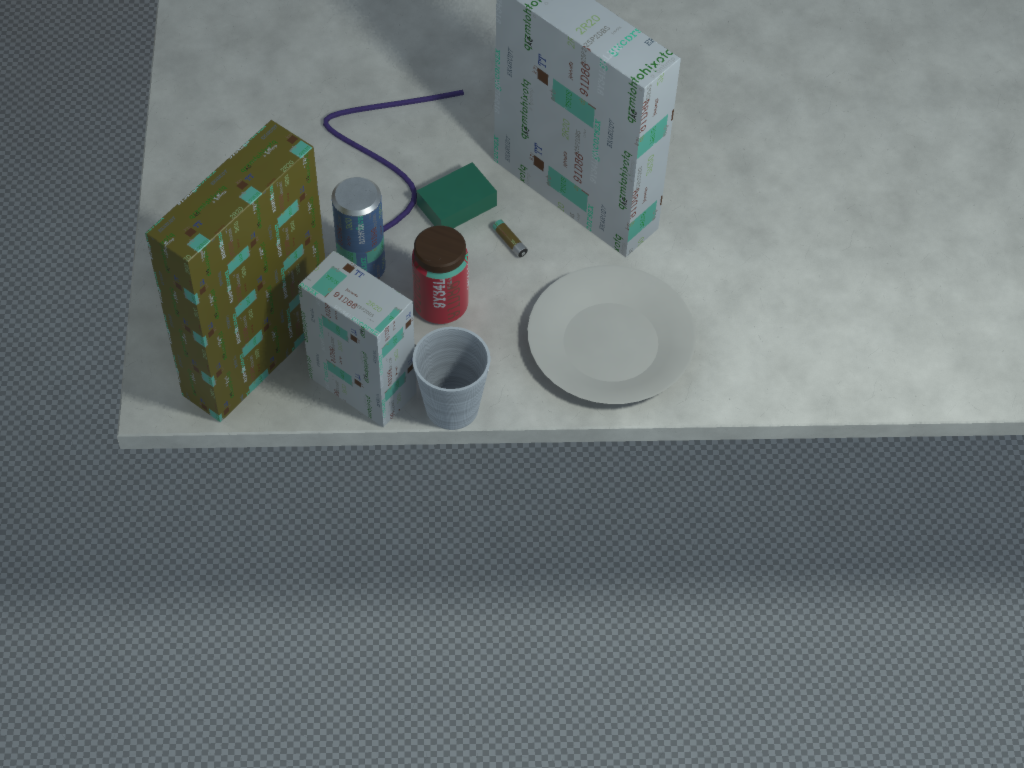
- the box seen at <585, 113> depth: 2.09 m
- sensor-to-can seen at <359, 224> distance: 2.09 m
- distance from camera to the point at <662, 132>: 2.08 m
